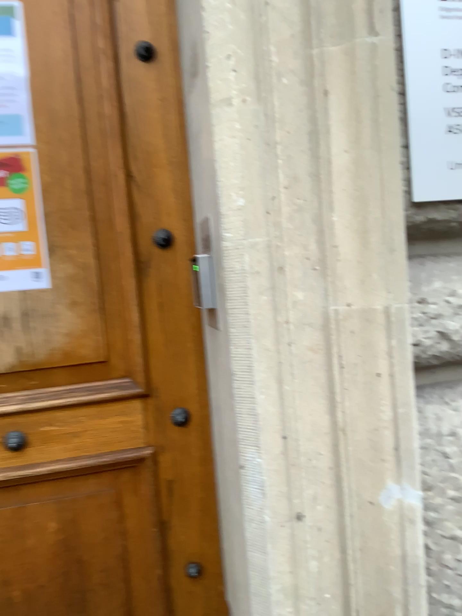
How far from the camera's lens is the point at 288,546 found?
835 mm

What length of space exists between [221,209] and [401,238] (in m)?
0.29

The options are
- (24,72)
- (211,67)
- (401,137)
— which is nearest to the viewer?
(211,67)

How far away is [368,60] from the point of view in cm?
77

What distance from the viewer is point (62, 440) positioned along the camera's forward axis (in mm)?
1115

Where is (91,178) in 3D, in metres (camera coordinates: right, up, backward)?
(-0.30, 0.27, -1.12)

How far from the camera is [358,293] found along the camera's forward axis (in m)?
0.80

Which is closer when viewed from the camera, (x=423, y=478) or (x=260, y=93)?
(x=260, y=93)

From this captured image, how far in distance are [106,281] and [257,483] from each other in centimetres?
56

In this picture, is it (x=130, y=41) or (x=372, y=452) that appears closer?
(x=372, y=452)

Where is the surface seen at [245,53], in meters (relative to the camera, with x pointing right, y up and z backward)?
(0.02, 0.39, -0.79)

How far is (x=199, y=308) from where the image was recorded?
3.27 ft

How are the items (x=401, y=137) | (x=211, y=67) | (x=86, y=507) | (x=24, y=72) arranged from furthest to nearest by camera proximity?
(x=86, y=507) → (x=24, y=72) → (x=401, y=137) → (x=211, y=67)

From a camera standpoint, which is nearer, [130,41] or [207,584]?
[130,41]

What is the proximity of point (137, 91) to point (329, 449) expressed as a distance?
0.84 meters

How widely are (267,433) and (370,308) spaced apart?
0.26 meters

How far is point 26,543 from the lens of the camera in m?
1.12

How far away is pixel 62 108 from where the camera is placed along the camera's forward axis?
1094 millimetres

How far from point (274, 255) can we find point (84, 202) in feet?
1.70

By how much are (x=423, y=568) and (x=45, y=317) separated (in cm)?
89

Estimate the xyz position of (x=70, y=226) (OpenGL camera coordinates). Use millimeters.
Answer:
(-348, 163, -1104)

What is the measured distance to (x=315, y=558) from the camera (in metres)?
0.84

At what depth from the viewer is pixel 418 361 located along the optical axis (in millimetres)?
934
